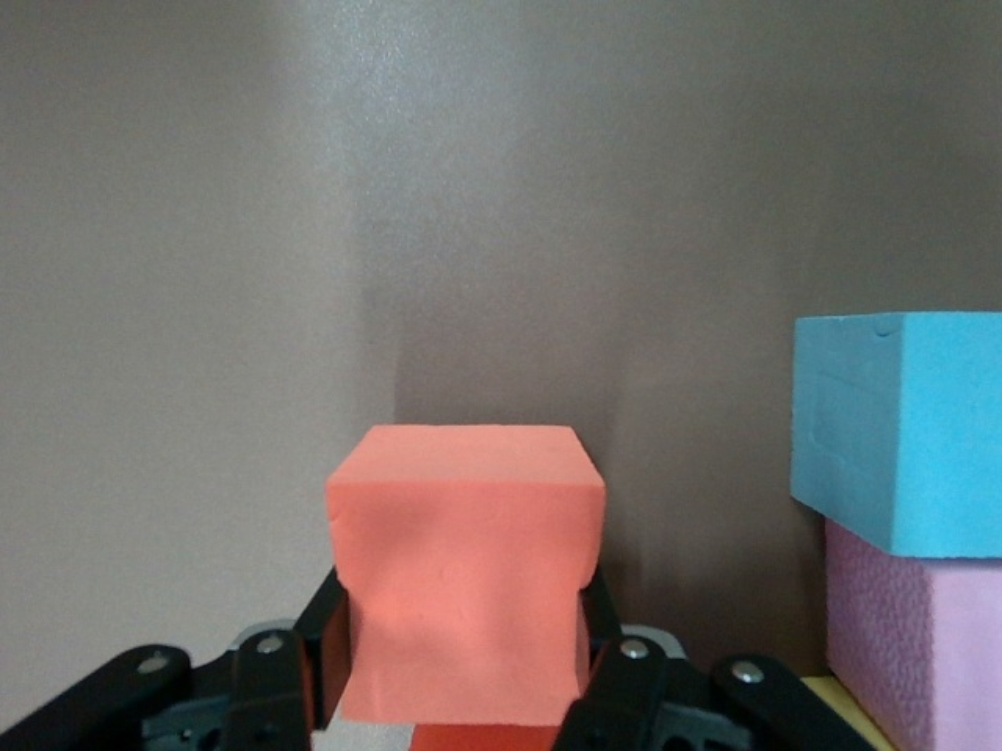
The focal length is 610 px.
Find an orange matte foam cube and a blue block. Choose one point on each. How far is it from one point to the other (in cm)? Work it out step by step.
Orange matte foam cube: pixel (467, 524), depth ~ 13.2 cm
Blue block: pixel (896, 390), depth ~ 14.9 cm
Difference in the image plane ~ 10.9 cm
Depth difference = 14.9 - 13.2 = 1.7 cm
Total distance = sqrt(difference in the image plane**2 + depth difference**2) = sqrt(10.9**2 + 1.7**2) = 11.0 cm
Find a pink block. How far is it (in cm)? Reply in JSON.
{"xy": [913, 621], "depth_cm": 15.9}
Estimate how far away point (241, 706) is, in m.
0.092
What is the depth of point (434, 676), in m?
0.137
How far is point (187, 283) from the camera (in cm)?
20.4
